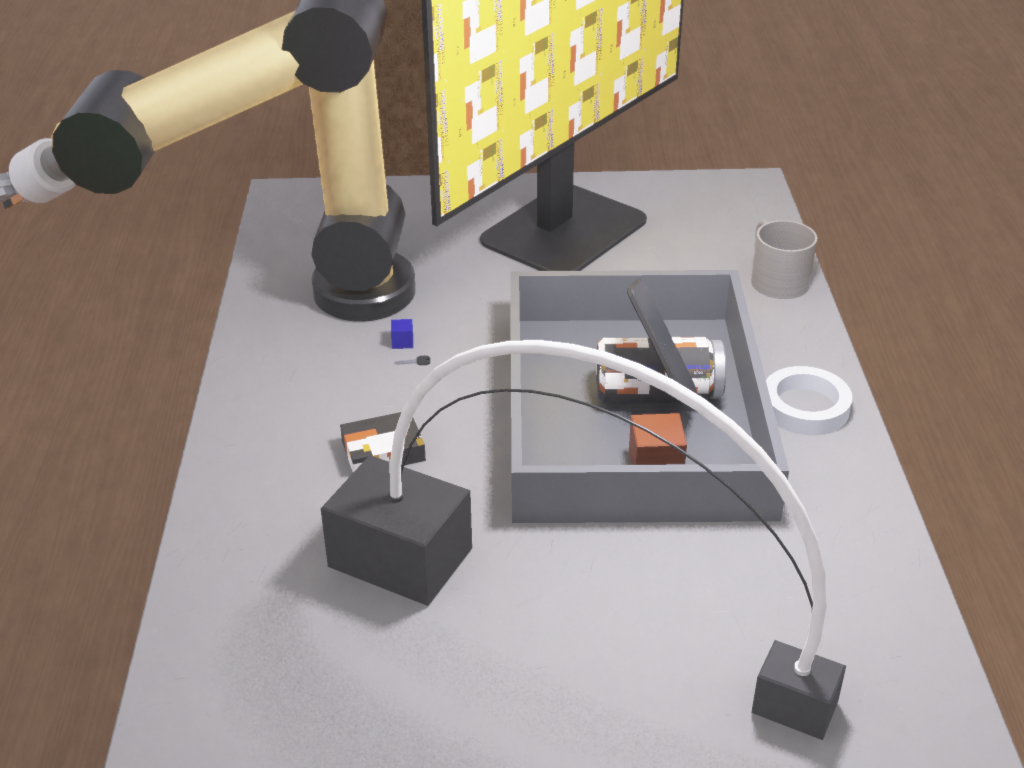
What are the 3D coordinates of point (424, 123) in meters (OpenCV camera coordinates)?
(-0.198, -0.589, 2.987)

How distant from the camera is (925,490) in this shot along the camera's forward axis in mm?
2484

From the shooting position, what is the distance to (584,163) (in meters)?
3.506

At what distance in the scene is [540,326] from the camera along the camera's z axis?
5.804 ft

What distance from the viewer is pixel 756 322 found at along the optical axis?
1779mm

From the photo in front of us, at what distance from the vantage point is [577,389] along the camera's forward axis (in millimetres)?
1660

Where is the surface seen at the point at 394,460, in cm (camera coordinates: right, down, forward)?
(-11.9, 7.8, 134.2)

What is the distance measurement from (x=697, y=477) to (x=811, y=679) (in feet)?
0.921

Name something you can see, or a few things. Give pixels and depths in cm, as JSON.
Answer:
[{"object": "monitor", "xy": [535, 110], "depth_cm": 177.9}, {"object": "cube", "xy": [652, 447], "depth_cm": 148.8}]

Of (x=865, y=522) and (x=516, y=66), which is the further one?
(x=516, y=66)

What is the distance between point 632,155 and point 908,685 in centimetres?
242.7

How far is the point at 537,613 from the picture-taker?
53.81 inches

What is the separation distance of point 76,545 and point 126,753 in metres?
1.226

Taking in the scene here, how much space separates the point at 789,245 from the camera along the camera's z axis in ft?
6.097

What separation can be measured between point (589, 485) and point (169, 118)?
0.661 meters

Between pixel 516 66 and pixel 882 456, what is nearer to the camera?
pixel 882 456

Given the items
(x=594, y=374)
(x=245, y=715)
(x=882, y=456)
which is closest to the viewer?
(x=245, y=715)

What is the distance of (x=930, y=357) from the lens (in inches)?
110.86
